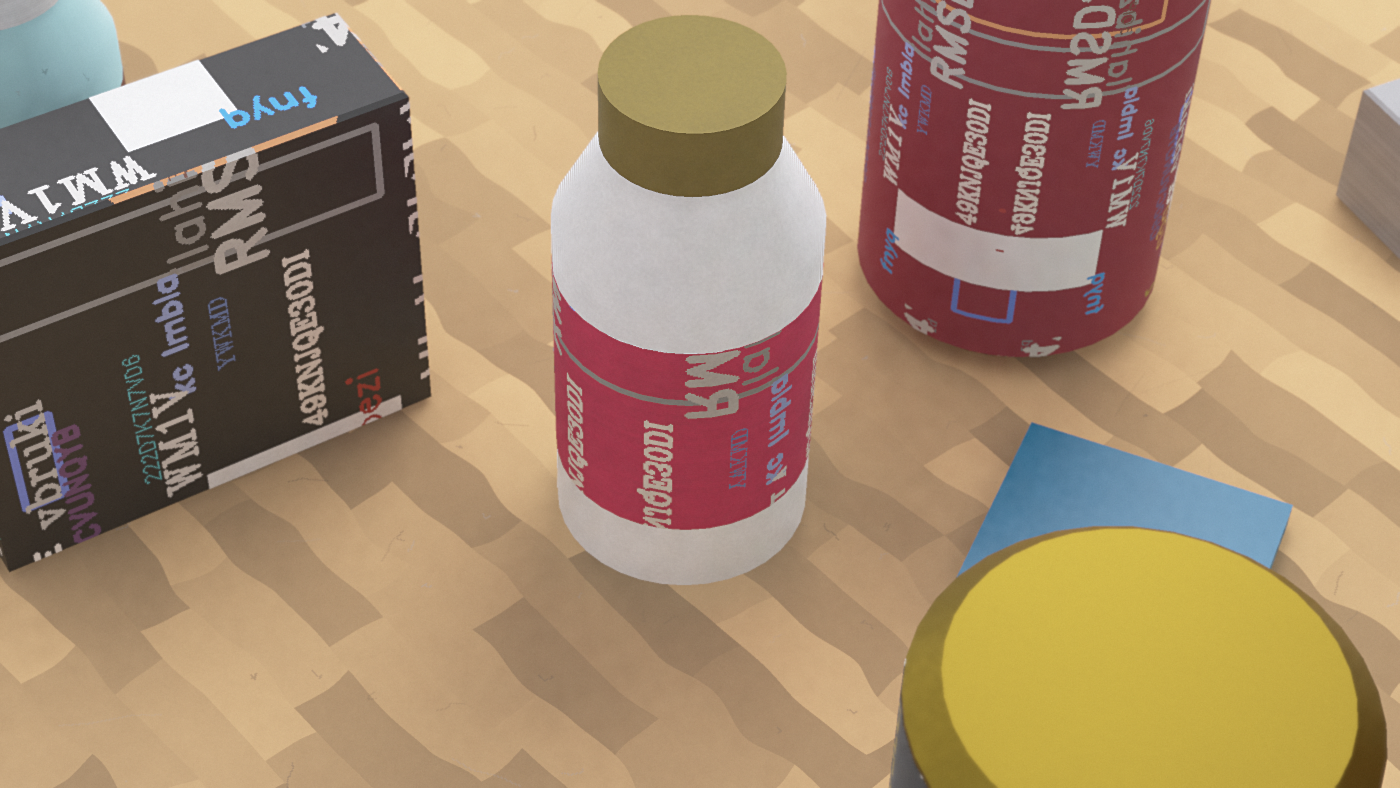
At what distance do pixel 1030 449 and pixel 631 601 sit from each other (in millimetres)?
81

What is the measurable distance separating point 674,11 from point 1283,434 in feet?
0.57

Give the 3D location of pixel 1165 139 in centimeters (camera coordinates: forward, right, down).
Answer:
(47.5, 8.5, -4.6)

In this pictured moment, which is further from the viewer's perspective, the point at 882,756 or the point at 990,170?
the point at 990,170

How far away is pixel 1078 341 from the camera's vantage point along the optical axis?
1.642 feet

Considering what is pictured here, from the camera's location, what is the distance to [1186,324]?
51.6 cm

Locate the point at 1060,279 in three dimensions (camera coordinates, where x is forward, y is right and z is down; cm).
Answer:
(48.6, 6.7, -2.1)

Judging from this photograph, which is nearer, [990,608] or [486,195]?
[990,608]

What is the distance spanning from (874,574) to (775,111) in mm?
100

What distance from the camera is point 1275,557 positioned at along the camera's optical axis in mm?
474

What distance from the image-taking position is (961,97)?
0.46m

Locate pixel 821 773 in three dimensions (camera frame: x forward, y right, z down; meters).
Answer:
(0.438, 0.020, 0.064)

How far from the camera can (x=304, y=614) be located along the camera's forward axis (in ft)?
1.51

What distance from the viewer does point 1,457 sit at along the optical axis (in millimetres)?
445

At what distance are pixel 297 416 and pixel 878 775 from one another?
12.7 centimetres

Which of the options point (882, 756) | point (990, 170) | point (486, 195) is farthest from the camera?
point (486, 195)

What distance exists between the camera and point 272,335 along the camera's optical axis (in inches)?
18.21

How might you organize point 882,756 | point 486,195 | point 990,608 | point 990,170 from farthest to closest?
1. point 486,195
2. point 990,170
3. point 882,756
4. point 990,608

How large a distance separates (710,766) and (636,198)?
98mm

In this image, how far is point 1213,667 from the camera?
0.933 feet

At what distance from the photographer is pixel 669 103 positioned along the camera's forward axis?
407 millimetres

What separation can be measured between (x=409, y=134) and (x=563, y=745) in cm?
10.8
